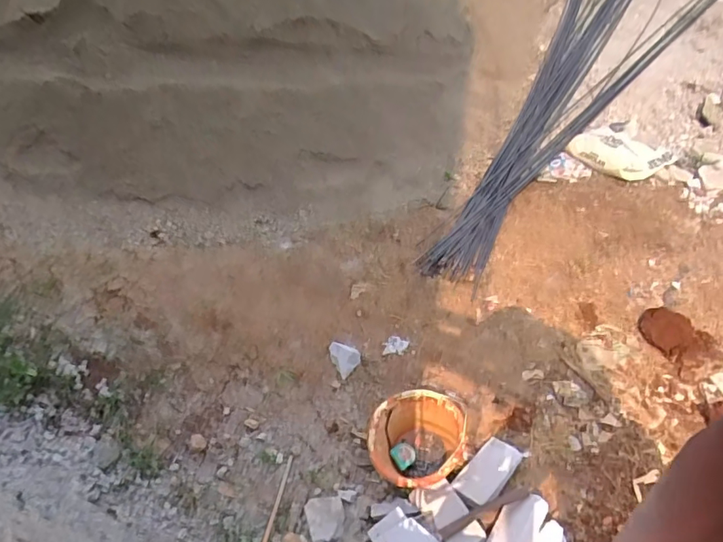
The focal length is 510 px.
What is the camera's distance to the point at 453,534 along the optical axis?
1.248 metres

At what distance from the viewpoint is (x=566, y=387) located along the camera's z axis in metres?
1.517

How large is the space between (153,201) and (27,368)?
82.1 cm

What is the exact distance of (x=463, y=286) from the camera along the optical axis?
179.3cm

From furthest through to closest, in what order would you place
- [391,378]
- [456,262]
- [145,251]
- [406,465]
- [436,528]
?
[145,251]
[456,262]
[391,378]
[406,465]
[436,528]

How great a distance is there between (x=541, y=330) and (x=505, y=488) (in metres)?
0.534

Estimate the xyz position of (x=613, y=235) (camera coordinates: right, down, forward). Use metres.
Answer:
(0.968, -0.137, 1.892)

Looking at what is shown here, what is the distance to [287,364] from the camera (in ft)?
5.611

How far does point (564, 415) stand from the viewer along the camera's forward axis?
1477mm

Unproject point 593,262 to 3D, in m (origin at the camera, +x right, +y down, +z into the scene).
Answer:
(0.837, -0.032, 1.790)

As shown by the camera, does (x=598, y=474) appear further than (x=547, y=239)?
No

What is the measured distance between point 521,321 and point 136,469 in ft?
4.193

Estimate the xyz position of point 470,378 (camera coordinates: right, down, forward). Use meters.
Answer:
(0.349, 0.343, 1.609)

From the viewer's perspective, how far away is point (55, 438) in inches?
66.51

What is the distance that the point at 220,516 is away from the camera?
1.441 metres

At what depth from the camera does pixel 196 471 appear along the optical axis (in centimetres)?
153.9

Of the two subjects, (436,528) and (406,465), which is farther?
(406,465)

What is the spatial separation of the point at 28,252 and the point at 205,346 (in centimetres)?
102.5

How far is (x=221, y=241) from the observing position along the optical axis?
223.3 cm

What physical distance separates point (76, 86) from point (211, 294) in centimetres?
134.0

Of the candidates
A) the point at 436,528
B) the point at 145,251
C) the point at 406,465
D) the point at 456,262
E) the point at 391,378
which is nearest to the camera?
the point at 436,528

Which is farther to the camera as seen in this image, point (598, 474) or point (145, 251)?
point (145, 251)

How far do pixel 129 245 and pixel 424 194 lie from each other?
124.6 cm
